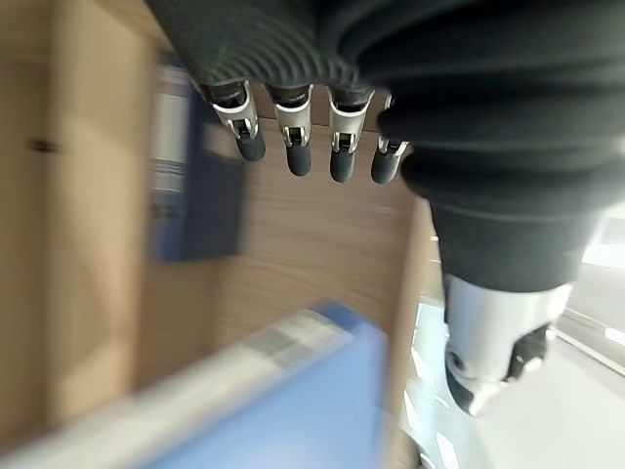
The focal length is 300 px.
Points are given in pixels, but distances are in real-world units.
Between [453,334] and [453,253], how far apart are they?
0.024 meters

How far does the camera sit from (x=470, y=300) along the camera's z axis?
0.227ft

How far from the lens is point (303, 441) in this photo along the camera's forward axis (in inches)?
6.15

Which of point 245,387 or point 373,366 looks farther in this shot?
point 373,366

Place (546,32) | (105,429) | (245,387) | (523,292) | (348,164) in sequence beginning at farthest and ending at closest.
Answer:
1. (348,164)
2. (245,387)
3. (105,429)
4. (523,292)
5. (546,32)

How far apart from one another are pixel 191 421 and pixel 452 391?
10.0cm

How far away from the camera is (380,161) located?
0.532 feet

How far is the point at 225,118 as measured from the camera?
0.470ft

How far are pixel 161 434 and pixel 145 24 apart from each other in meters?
0.418

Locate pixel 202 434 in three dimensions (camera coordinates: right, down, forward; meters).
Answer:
(-0.045, 0.071, 0.119)

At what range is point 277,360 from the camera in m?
0.159

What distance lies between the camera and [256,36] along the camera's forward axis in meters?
0.065

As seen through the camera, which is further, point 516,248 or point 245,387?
point 245,387

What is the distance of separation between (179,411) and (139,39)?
0.407 meters

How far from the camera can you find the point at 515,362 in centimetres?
7.2

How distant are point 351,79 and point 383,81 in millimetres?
17

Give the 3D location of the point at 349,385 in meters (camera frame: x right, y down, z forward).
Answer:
(0.018, 0.079, 0.178)

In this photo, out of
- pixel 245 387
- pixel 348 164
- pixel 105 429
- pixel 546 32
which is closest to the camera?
pixel 546 32

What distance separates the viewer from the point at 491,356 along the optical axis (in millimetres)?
73

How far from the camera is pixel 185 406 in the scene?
0.128 m

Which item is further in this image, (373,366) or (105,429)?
(373,366)

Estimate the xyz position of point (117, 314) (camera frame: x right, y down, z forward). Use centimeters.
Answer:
(-26.2, 8.2, 39.9)

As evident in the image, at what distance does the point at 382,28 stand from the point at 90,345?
0.461 metres
